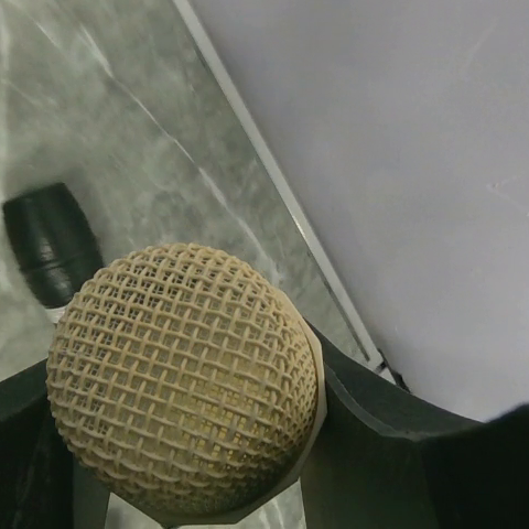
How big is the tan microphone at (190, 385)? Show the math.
Physical size ≈ 5.1 cm
Edges: (81, 289), (295, 479)
Apparent size = sqrt((295 - 81)^2 + (479 - 289)^2) = 286 px
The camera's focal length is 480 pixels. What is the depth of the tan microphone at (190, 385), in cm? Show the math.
Distance from the camera = focal length * physical size / apparent size = 480 * 5.1 / 286 = 8.6 cm
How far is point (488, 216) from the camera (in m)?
0.256
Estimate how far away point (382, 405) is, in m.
0.077
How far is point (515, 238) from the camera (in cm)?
25.0
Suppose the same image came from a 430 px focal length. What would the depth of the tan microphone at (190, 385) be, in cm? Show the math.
Distance from the camera = focal length * physical size / apparent size = 430 * 5.1 / 286 = 7.7 cm
